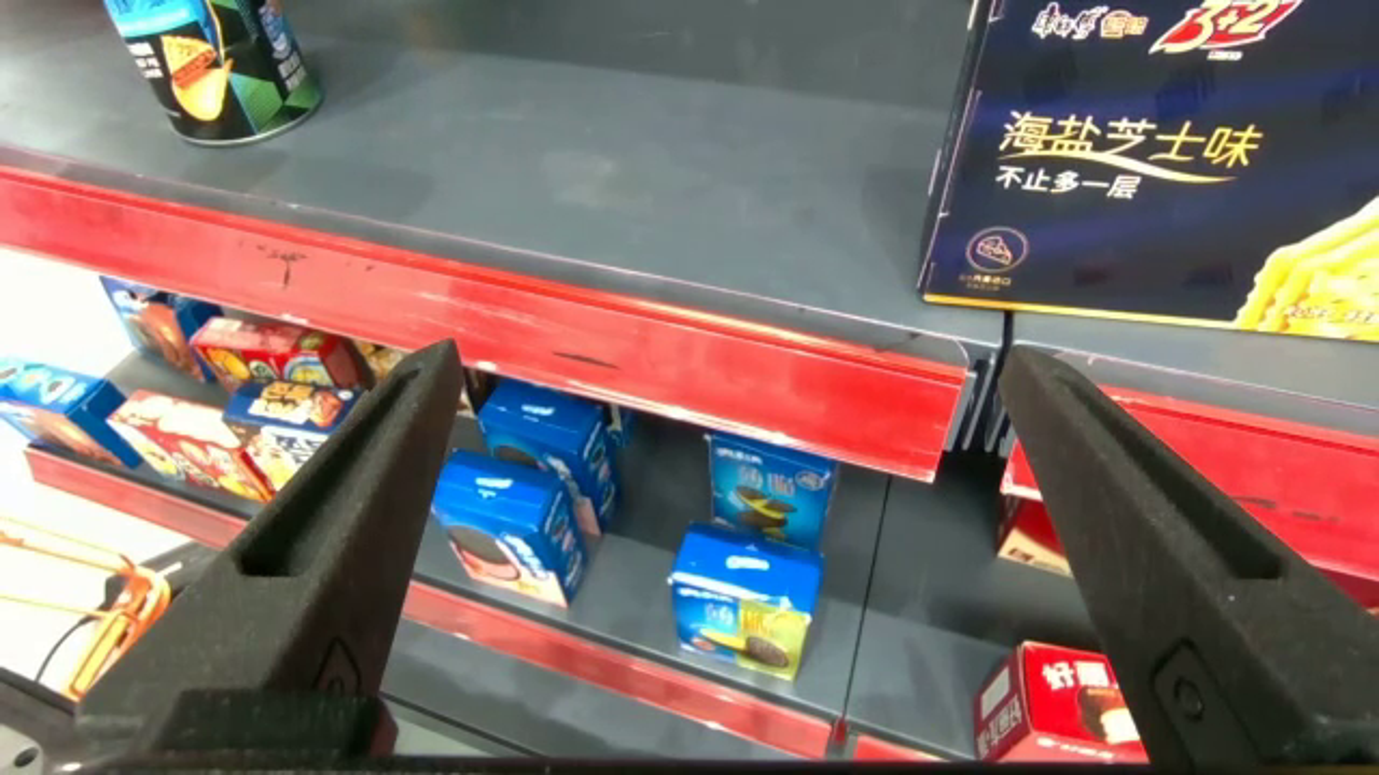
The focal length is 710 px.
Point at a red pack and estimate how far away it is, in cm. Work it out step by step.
Pixel: (251, 351)
Opposite edges: (199, 354), (352, 354)
Span in pixels = 352 − 199 = 153 px
Actual span ≈ 13.4 cm
Distance = focal length × actual span ÷ span in pixels = 710 × 13.4 ÷ 153 = 62.2 cm
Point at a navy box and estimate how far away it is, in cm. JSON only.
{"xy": [500, 504], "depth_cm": 50.3}
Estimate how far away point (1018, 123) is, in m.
0.177
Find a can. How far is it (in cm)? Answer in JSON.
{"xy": [212, 46], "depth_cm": 28.8}
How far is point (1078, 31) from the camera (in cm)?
15.7
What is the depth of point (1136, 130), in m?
0.171
